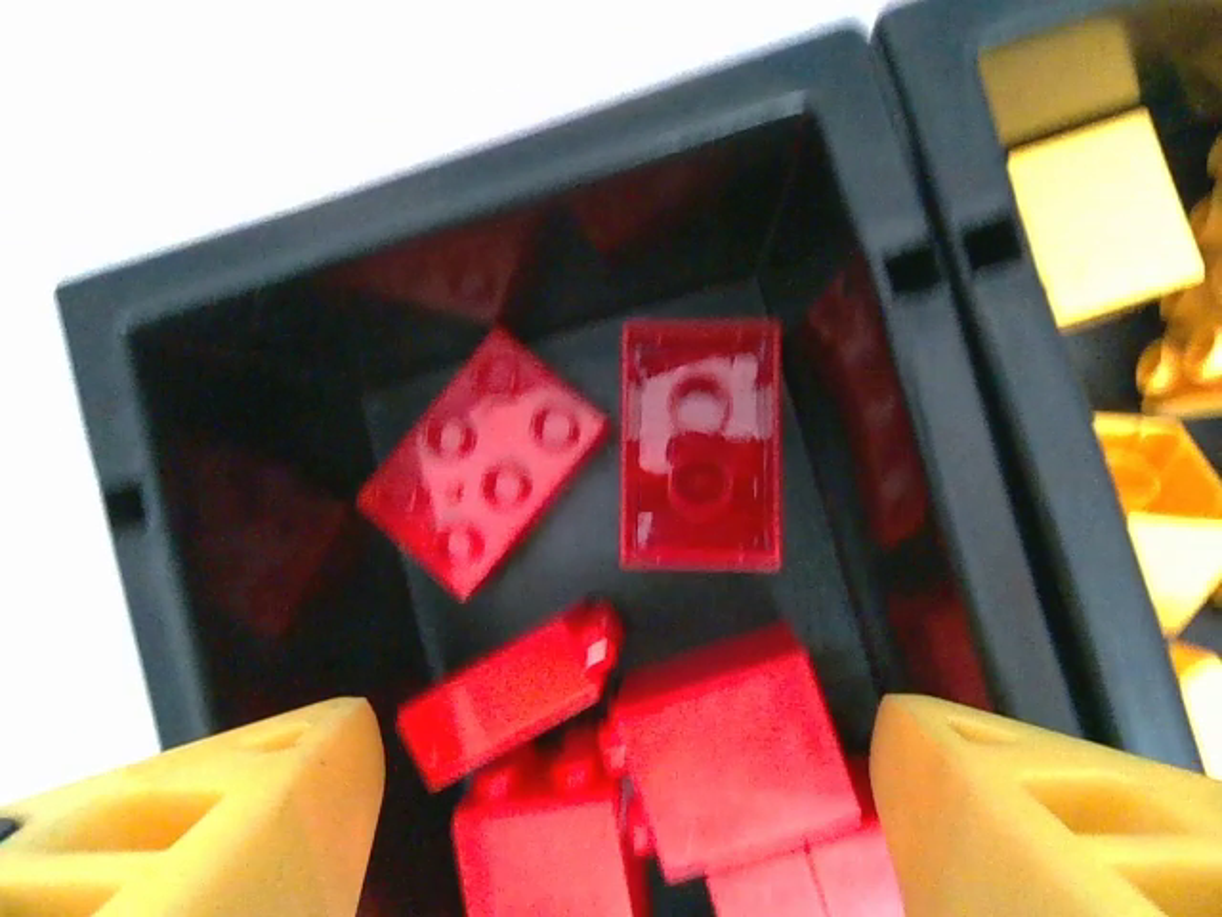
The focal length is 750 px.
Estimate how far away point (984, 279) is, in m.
0.094
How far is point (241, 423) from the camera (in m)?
0.131
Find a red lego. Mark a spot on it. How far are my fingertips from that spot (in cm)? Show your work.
Where the fingertips would meet: pixel (624, 737), depth ~ 9.4 cm
Red lego: pixel (701, 381), depth ~ 15.2 cm
Ahead = object depth - fingertip depth = 15.2 - 9.4 = 5.8 cm
Right of the fingertips ~ 1.7 cm
Down from the fingertips ~ -5.0 cm
Total distance = sqrt(ahead**2 + right**2 + down**2) = sqrt(5.8**2 + 1.7**2 + (-5.0)**2) = 7.8 cm
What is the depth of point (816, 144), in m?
0.102
